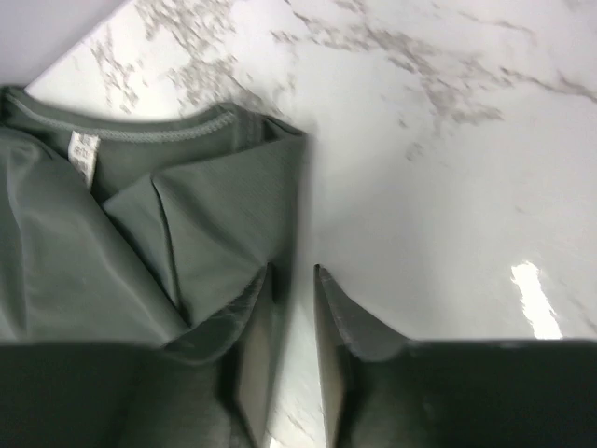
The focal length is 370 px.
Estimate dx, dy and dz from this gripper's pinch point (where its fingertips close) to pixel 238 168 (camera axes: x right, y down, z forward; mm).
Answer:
(-23, -44, 5)

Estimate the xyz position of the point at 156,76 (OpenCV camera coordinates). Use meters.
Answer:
(-0.068, -0.072, 0.176)

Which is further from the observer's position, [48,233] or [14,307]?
[14,307]

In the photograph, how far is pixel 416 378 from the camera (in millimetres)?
43

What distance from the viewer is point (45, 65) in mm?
206

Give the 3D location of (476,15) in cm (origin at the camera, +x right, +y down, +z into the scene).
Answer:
(6.1, -7.1, 12.2)

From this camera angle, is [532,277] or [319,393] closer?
[532,277]

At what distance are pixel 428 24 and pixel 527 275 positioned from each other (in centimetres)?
9.4

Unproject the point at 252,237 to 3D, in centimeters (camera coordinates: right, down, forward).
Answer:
(-1.9, 0.5, 15.6)

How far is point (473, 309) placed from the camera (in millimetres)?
132

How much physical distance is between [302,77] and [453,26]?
57mm

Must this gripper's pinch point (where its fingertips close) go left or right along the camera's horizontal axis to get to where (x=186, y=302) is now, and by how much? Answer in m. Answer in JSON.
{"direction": "left", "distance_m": 0.052}

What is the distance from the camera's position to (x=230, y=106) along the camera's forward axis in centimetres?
16.0

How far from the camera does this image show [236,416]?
80mm

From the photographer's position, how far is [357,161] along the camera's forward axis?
14.3 cm

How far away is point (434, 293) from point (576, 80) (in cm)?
8.3

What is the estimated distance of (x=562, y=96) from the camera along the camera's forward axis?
0.378 feet

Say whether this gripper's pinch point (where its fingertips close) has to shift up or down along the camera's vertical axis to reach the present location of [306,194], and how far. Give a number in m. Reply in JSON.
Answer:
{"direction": "up", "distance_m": 0.033}

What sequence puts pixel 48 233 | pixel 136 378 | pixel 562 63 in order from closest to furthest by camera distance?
pixel 136 378 < pixel 562 63 < pixel 48 233

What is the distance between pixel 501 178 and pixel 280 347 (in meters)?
0.113

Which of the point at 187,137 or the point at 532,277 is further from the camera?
the point at 187,137

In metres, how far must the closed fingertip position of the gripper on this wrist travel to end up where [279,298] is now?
0.016

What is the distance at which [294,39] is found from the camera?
148 mm

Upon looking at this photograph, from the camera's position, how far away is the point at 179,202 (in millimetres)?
163

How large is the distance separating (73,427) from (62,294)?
0.206 m

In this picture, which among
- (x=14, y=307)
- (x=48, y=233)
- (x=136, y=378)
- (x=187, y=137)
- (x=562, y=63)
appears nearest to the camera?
(x=136, y=378)

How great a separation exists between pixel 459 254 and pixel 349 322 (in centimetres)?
6.4
